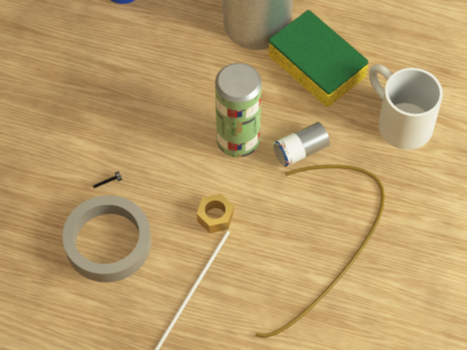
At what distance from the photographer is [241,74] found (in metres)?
1.390

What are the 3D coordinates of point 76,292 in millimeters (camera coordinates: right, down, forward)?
(-179, 135, 1407)

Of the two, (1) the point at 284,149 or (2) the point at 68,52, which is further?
(2) the point at 68,52

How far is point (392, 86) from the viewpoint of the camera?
147.4 centimetres

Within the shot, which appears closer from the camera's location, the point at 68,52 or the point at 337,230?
the point at 337,230

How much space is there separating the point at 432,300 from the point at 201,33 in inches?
18.02

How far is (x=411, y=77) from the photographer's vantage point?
4.833 ft

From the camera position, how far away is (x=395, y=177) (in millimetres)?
1478

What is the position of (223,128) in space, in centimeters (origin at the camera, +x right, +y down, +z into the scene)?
(-1.2, -5.4, 143.9)

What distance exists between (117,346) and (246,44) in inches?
16.90

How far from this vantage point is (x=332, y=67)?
59.52 inches

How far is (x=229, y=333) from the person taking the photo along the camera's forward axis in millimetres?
1382

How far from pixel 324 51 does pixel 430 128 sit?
0.166m

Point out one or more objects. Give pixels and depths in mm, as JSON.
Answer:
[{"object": "mug", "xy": [408, 98], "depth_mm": 1514}]

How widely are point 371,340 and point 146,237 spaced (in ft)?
0.926

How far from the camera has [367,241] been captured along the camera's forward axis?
143.3 cm

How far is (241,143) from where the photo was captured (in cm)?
145.7
